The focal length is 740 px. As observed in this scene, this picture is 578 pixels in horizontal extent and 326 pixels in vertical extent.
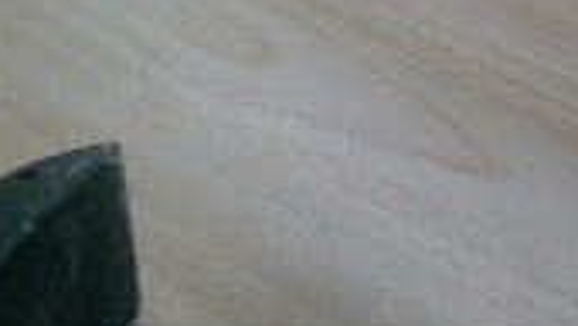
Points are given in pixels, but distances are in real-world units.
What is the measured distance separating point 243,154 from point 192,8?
0.126 feet

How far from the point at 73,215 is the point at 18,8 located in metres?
0.097

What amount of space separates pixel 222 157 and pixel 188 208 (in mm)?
11

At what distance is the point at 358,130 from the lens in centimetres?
12.8

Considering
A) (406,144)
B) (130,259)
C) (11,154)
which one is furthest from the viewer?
(11,154)

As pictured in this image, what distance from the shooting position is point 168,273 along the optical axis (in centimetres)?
12.4

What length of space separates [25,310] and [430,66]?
0.262ft

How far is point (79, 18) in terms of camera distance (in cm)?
16.0

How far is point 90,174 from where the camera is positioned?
87 millimetres

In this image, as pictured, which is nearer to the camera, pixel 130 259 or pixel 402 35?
pixel 130 259

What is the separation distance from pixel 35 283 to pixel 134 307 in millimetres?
40

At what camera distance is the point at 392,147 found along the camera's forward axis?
0.124m

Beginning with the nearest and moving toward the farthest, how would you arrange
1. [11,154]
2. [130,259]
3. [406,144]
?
[130,259] < [406,144] < [11,154]

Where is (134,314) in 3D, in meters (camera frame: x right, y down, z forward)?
(-0.022, 0.022, 0.117)

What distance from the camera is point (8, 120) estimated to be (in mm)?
151

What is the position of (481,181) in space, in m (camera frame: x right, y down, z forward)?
(0.031, 0.003, 0.117)

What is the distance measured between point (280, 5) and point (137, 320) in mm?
65

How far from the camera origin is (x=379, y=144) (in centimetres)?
12.5

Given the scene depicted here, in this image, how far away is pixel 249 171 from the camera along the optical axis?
13.0cm

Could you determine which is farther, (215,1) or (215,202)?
(215,1)

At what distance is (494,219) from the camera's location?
113 millimetres

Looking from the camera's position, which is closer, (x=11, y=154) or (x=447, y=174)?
(x=447, y=174)

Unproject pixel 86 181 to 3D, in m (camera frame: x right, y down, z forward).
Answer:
(-0.021, 0.002, 0.087)
